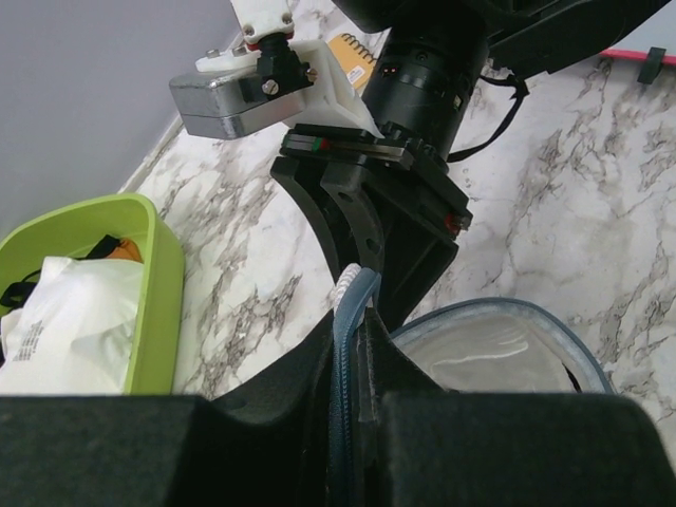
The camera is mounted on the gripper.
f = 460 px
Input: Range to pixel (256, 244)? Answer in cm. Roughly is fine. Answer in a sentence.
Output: By my estimate, pixel (256, 244) is 55 cm from the camera.
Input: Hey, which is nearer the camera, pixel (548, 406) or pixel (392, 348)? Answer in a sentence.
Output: Of pixel (548, 406) and pixel (392, 348), the lower depth value goes to pixel (548, 406).
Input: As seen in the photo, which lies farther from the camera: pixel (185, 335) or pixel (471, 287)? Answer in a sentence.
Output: Of pixel (185, 335) and pixel (471, 287), the more distant from the viewpoint is pixel (185, 335).
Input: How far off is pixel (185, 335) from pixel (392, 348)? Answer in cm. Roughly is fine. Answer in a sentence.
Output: The actual distance between pixel (392, 348) and pixel (185, 335) is close to 48 cm.
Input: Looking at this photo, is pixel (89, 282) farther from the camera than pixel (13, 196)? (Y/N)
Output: N
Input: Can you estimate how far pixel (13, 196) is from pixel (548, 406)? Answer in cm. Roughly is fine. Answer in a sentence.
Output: The vector from pixel (548, 406) to pixel (13, 196) has a length of 73 cm.
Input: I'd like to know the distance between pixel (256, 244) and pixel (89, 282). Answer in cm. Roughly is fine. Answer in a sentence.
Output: The estimated distance from pixel (89, 282) to pixel (256, 244) is 18 cm.
